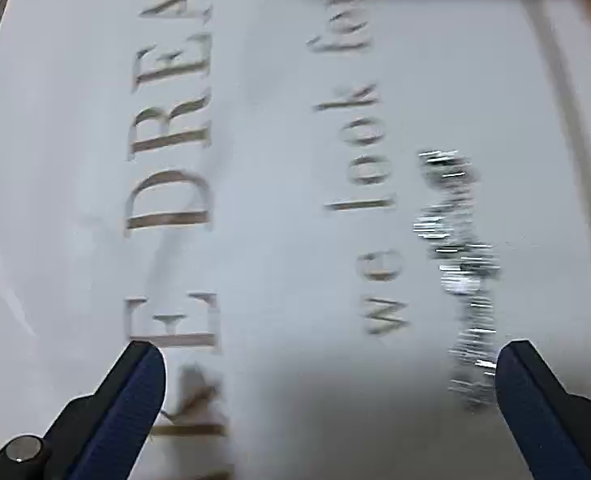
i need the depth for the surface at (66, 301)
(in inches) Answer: 5.7 inches
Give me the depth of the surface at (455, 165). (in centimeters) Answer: 14.7 centimeters
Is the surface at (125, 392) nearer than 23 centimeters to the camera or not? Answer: Yes
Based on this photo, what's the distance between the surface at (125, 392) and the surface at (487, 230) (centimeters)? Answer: 11.0 centimeters
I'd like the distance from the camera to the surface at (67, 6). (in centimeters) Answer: 17.3 centimeters
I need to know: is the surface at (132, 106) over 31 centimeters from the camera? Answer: No
